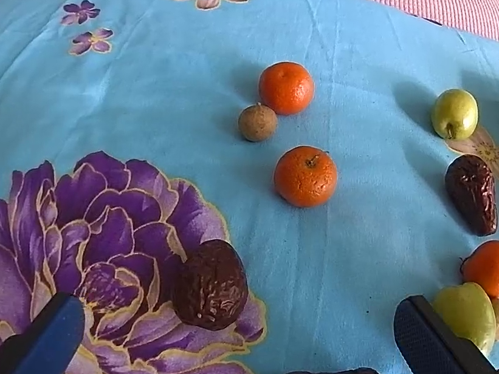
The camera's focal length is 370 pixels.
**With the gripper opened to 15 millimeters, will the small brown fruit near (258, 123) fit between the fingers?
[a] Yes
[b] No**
b

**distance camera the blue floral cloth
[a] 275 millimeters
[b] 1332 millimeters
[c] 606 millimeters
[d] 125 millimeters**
a

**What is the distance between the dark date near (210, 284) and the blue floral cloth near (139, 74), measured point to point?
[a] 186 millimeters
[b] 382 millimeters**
a

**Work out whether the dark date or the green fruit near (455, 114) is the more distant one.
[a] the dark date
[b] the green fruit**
b

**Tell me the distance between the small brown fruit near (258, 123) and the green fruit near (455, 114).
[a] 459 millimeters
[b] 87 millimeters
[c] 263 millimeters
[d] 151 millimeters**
d

